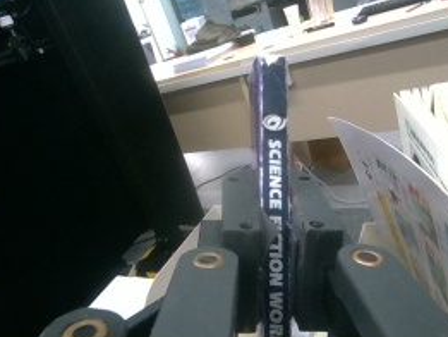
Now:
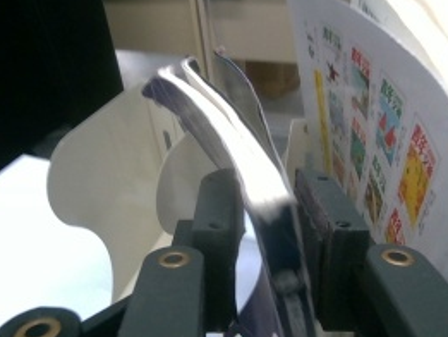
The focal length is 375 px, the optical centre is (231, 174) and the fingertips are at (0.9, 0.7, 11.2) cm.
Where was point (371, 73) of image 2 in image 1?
[432, 211]
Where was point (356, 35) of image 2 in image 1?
[409, 175]
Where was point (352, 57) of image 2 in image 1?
[410, 191]
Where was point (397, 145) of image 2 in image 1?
out of view
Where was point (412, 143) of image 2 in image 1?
out of view
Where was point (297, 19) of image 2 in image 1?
[349, 148]
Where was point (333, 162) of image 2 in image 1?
[416, 272]
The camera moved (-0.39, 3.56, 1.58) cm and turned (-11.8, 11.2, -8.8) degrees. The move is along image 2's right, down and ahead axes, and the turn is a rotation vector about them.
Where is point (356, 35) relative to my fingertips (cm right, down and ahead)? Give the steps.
Same point in image 1: (409, 175)
Lens distortion: small
Without the rotation = (409, 175) rotated by (11.8, -11.2, 8.8) degrees = (331, 120)
Disparity in y = 120 - 35 = 85 px
Pixels from centre = 120 - 174 = -54 px
Depth = (focal length * move down - pixels from centre * move ahead) / disparity = (375 * 3.56 - (-54) * 1.58) / 85 = (1335 - (-85.32)) / 85 = 1420.32 / 85 = 16.7 cm
Right of the camera = (x - centre x) * depth / focal length = (356 - 231) * 16.7 / 375 = 5.6 cm
Down from the camera = (y - centre y) * depth / focal length = (35 - 174) * 16.7 / 375 = -6.2 cm
From the fingertips = (right, down, depth) - fingertips = (5.6, -6.2, 16.7) - (0.9, 0.7, 11.2) = (4.7, -6.9, 5.5) cm
Would closing now pinch that exact spot? no
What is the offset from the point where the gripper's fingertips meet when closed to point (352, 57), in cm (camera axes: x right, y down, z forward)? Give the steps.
Same point in image 1: (410, 191)
Lens distortion: small
Without the rotation = (410, 191) rotated by (11.8, -11.2, 8.8) degrees = (329, 135)
Disparity in y = 135 - 57 = 78 px
Pixels from centre = 135 - 174 = -39 px
Depth = (focal length * move down - pixels from centre * move ahead) / disparity = (375 * 3.56 - (-39) * 1.58) / 78 = (1335 - (-61.62)) / 78 = 1396.62 / 78 = 17.9 cm
Right of the camera = (x - centre x) * depth / focal length = (352 - 231) * 17.9 / 375 = 5.8 cm
Down from the camera = (y - centre y) * depth / focal length = (57 - 174) * 17.9 / 375 = -5.6 cm
From the fingertips = (right, down, depth) - fingertips = (5.8, -5.6, 17.9) - (0.9, 0.7, 11.2) = (4.9, -6.3, 6.7) cm
Would closing now pinch that exact spot? no
